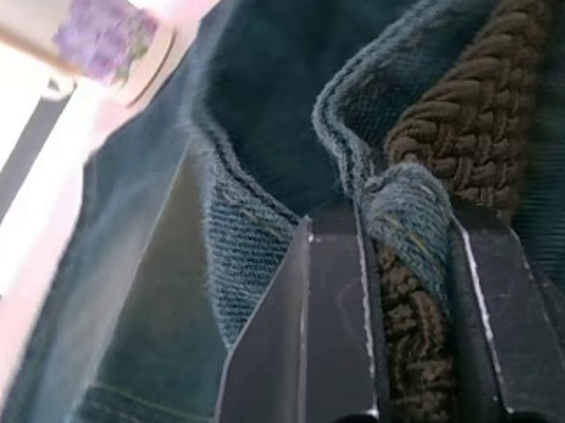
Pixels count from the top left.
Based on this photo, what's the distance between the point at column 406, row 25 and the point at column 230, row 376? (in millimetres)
78
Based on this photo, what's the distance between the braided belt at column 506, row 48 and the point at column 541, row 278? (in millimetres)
57
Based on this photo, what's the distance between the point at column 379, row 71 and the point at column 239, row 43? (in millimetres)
50
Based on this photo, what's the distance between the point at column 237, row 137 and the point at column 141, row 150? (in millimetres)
267
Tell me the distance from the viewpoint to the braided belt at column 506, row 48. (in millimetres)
112
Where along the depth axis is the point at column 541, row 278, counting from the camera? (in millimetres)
68
